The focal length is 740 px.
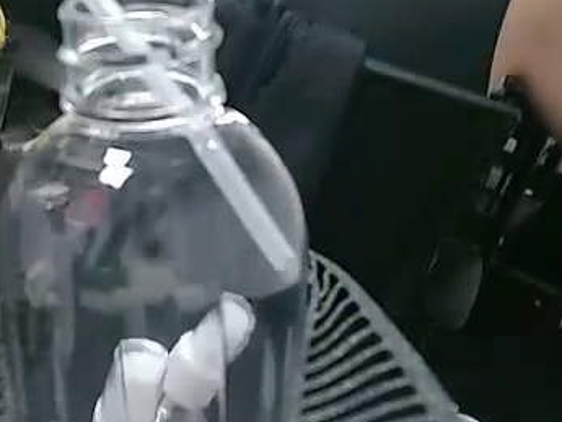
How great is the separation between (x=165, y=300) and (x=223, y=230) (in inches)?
0.47

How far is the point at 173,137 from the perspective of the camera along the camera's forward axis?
3.77 inches

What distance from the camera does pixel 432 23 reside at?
830 mm

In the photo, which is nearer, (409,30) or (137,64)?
(137,64)

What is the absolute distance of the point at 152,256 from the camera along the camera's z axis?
0.10m

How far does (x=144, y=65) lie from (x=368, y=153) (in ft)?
2.17

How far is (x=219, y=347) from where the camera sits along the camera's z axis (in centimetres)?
9.9

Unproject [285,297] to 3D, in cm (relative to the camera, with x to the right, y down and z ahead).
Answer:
(0.1, 1.2, 10.2)

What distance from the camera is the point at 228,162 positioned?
0.322 ft

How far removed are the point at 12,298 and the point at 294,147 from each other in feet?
2.03

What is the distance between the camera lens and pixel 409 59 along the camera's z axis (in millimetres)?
845

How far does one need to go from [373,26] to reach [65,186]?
787 millimetres

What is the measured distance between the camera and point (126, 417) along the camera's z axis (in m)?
0.10

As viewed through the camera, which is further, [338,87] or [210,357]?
[338,87]

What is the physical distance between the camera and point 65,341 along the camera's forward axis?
3.83 inches

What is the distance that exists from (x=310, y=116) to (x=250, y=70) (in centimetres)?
7.4

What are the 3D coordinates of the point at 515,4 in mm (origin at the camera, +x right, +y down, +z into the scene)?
(256, -228, 832)

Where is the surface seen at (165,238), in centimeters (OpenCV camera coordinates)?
(-1.5, 0.4, 9.6)

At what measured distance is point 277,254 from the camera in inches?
3.97

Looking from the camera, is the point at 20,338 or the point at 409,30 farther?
the point at 409,30

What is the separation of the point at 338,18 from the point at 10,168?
43.9cm
